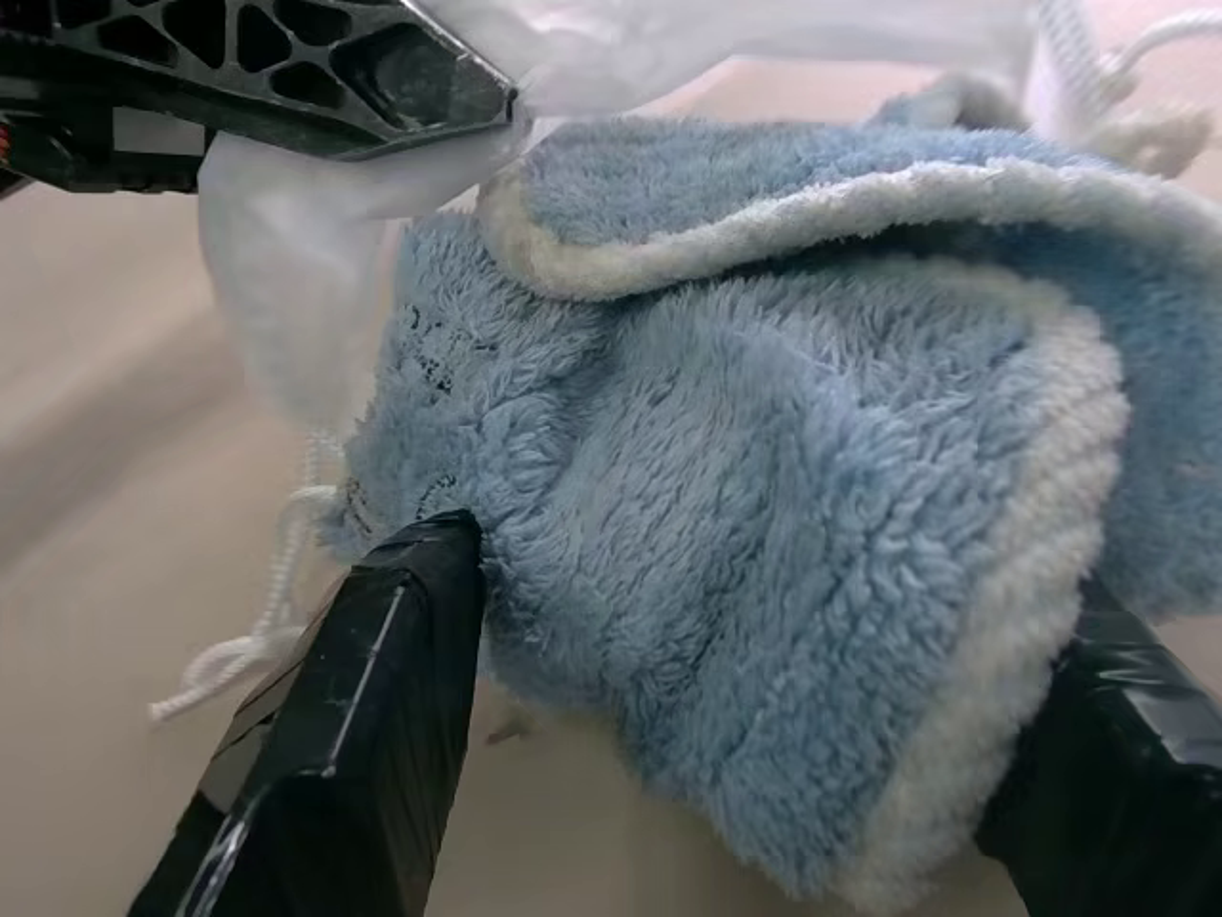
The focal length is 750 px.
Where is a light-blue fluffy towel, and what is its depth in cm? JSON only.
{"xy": [770, 396], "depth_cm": 7.2}
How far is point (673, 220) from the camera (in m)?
0.088
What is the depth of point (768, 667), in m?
0.066
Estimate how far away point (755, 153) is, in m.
0.089
